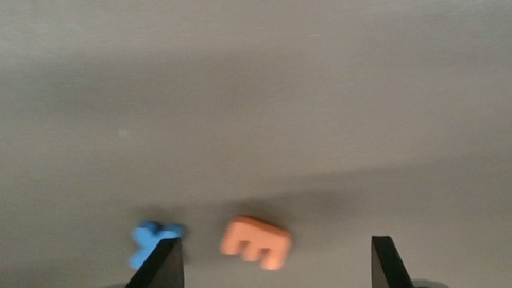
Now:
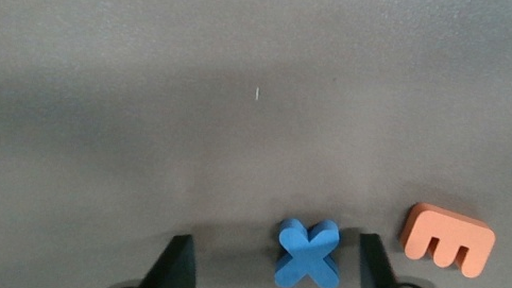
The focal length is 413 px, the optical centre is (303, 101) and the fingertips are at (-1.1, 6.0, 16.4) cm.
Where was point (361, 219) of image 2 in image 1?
[195, 224]
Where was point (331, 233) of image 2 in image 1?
[172, 233]
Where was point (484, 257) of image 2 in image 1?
[281, 256]
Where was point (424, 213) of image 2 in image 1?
[241, 223]
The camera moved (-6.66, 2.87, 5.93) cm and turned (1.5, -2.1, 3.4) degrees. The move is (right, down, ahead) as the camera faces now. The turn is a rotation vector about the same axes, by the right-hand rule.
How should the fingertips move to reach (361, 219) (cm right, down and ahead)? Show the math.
In image 1: (195, 224)
Lens distortion: small
Corrected for the turn = (195, 224) rotated by (-1.5, 2.1, -3.4) degrees = (218, 241)
Shift in x = 218 - 361 = -143 px
Pixels from centre = 218 - 303 = -85 px
Depth = (focal length × move right - pixels from centre × move ahead) / shift = (413 × (-6.66) - (-85) × 5.93) / (-143) = (-2750.58 - (-504.05)) / (-143) = -2246.53 / (-143) = 15.7 cm
Right of the camera = (x - centre x) × depth / focal length = (361 - 303) × 15.7 / 413 = 2.2 cm
Down from the camera = (y - centre y) × depth / focal length = (219 - 101) × 15.7 / 413 = 4.5 cm
Offset = (right, down, depth) - fingertips = (2.2, 4.5, 15.7) - (-1.1, 6.0, 16.4) = (3.3, -1.5, -0.7) cm
Between the fingers? maybe
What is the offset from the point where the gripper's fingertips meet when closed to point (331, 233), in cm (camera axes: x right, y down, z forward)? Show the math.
In image 1: (172, 233)
Lens distortion: small
Corrected for the turn = (172, 233) rotated by (-1.5, 2.1, -3.4) degrees = (196, 251)
Shift in x = 196 - 331 = -135 px
Pixels from centre = 196 - 303 = -107 px
Depth = (focal length × move right - pixels from centre × move ahead) / shift = (413 × (-6.66) - (-107) × 5.93) / (-135) = (-2750.58 - (-634.51)) / (-135) = -2116.07 / (-135) = 15.7 cm
Right of the camera = (x - centre x) × depth / focal length = (331 - 303) × 15.7 / 413 = 1.1 cm
Down from the camera = (y - centre y) × depth / focal length = (233 - 101) × 15.7 / 413 = 5.0 cm
Offset = (right, down, depth) - fingertips = (1.1, 5.0, 15.7) - (-1.1, 6.0, 16.4) = (2.2, -1.0, -0.7) cm
Between the fingers? maybe
